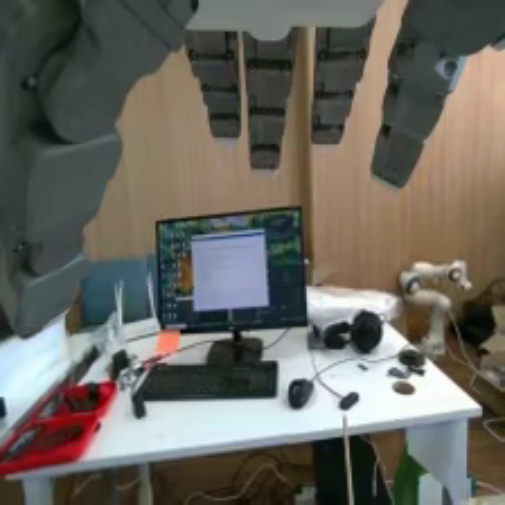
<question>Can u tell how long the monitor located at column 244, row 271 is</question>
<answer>0.532 m.</answer>
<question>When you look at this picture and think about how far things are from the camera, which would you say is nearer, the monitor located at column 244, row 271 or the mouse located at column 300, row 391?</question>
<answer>The mouse.</answer>
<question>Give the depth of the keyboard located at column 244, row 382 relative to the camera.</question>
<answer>0.964 m.</answer>
